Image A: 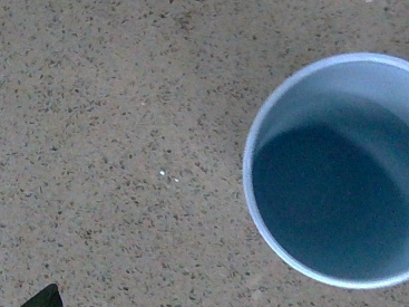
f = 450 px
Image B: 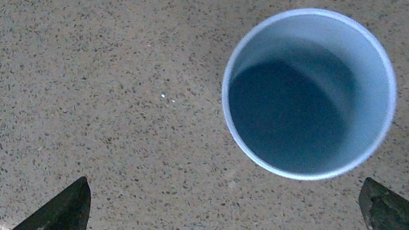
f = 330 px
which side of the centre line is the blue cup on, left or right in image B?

right

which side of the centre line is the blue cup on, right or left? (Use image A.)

right

